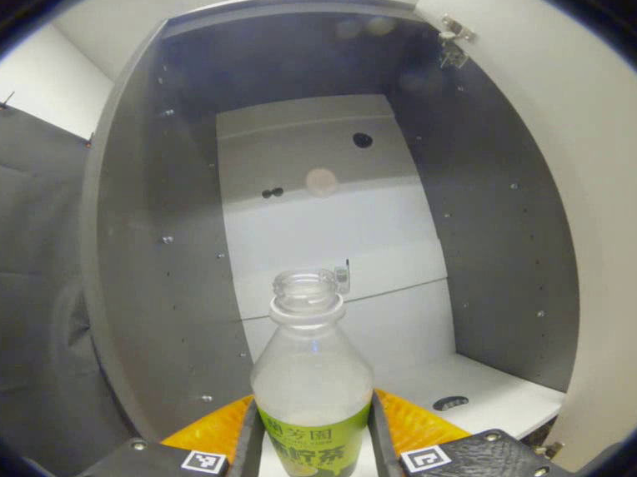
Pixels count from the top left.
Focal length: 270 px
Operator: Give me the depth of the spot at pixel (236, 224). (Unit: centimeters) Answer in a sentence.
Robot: The spot at pixel (236, 224) sits 43.9 centimeters from the camera.
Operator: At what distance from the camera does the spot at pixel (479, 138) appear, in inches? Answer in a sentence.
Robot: The z-distance from the camera to the spot at pixel (479, 138) is 11.1 inches.
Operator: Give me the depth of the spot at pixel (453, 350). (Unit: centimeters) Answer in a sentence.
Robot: In camera coordinates, the spot at pixel (453, 350) has a depth of 42.8 centimeters.
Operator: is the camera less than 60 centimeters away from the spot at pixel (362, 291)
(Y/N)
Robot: Y
